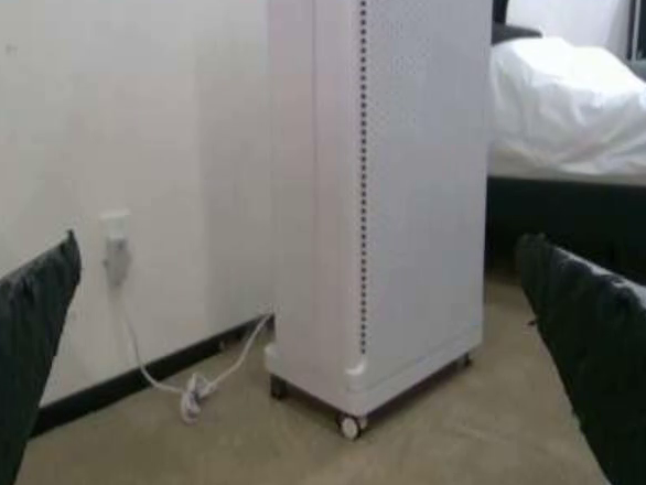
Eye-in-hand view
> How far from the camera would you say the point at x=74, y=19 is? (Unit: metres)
1.23
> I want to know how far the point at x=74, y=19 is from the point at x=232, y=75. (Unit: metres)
0.49
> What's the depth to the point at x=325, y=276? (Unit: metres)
1.21
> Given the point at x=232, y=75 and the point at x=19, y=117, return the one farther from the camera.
point at x=232, y=75
